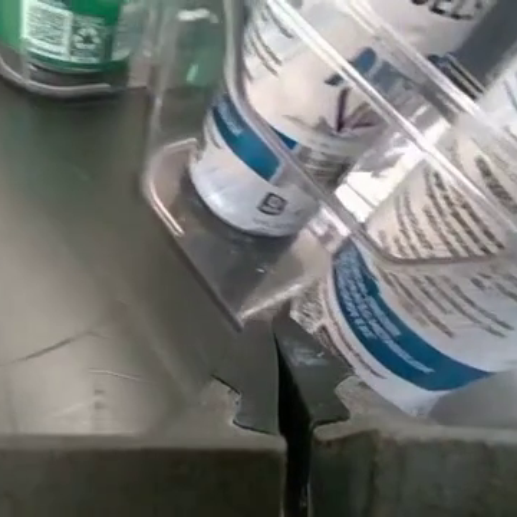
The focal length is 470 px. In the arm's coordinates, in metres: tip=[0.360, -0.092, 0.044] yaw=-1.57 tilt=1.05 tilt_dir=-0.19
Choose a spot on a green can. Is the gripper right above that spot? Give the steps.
Green can: at (76, 36)
Going straight down, the gripper lands at: (199, 406)
Error right in the image ≈ -0.064 m
Error up in the image ≈ 0.125 m
Image right, in the arm's axes = (cos(yaw), sin(yaw)) = (cos(-1.57), sin(-1.57)) = (0.001, -1.000)
Image up, in the arm's axes = (-sin(yaw), cos(yaw)) = (1.000, 0.001)
Move = error right · image right + error up · image up = -0.064 · (0.001, -1.000) + 0.125 · (1.000, 0.001) = (0.125, 0.064) m
New position = tip + move = (0.360, -0.092) + (0.125, 0.064) = (0.485, -0.028) m
Length of the move = √(0.125² + 0.064²) = 0.140 m
Lined up (within 0.02 m)? 0.140 ≥ 0.02, so no
